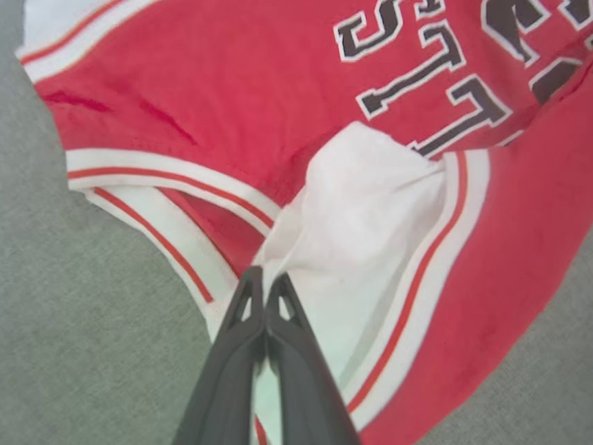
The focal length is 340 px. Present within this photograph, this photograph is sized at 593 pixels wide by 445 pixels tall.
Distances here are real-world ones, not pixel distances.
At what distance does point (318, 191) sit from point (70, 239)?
0.399ft

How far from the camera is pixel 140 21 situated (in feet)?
0.571

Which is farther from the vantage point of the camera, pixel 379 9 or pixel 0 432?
pixel 379 9

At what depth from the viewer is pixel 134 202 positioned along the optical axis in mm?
160

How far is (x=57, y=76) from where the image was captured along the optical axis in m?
0.166

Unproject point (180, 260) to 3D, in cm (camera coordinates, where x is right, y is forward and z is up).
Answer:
(-5.5, 15.6, -1.8)

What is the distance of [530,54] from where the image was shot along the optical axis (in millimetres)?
191

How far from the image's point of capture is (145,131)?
0.166 m

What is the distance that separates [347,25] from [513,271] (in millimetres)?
149

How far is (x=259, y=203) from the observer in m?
0.163

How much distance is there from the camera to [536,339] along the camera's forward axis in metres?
0.167

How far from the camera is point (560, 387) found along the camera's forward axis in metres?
0.165

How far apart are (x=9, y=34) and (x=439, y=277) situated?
10.93 inches

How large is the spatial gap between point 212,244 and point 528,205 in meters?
0.141

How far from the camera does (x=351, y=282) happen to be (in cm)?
14.1

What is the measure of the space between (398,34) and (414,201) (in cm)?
9.9

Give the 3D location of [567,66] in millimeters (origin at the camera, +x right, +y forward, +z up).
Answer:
(143, 187, 83)

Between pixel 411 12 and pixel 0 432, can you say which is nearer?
pixel 0 432

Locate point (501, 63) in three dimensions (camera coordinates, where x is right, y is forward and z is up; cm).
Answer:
(10.8, 18.9, 8.4)

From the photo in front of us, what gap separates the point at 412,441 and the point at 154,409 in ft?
0.373

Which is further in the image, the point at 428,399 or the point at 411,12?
the point at 411,12
